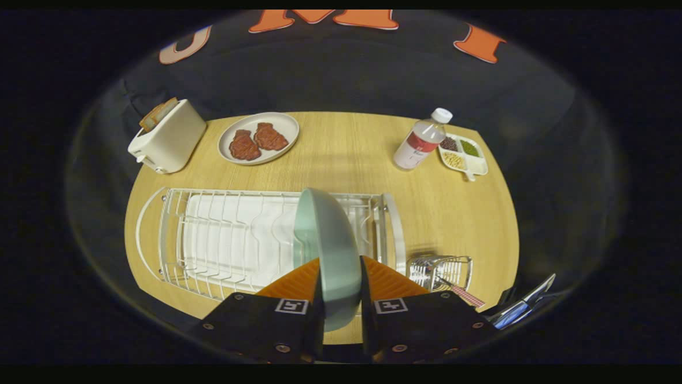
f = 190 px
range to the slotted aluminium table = Not in the image
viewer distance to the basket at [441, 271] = 28.6 centimeters
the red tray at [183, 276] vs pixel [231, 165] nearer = No red tray visible
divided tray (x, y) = [466, 155]
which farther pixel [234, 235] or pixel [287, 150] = Pixel [287, 150]
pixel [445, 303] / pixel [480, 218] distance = 41.9 centimeters
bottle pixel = [421, 141]
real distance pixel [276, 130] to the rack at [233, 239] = 29.4 centimeters
